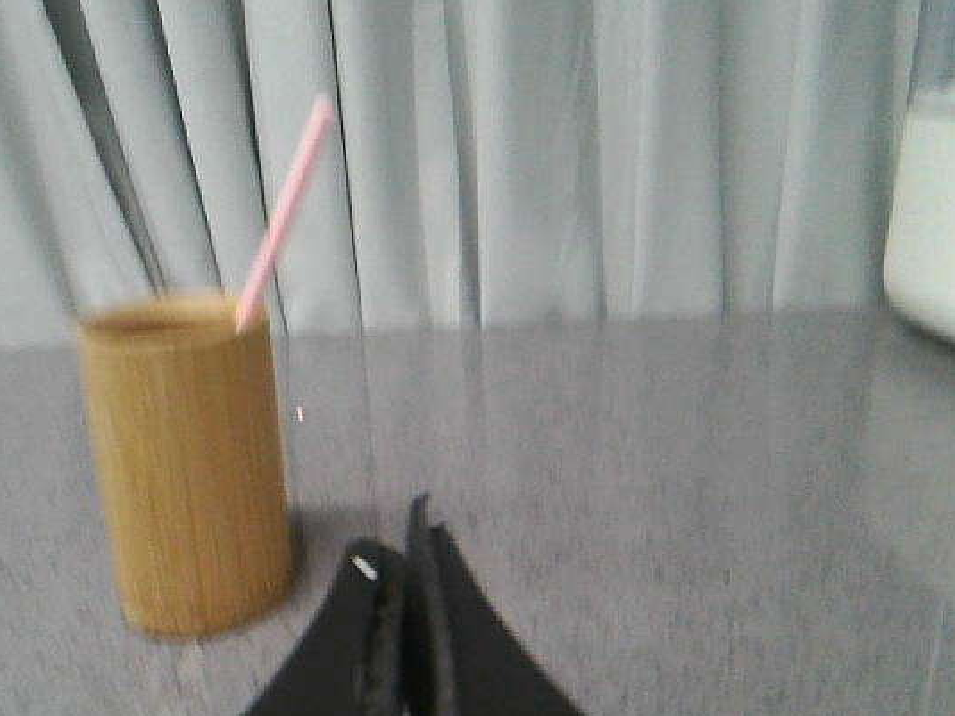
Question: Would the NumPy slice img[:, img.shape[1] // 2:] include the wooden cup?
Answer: no

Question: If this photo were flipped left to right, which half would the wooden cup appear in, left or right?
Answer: right

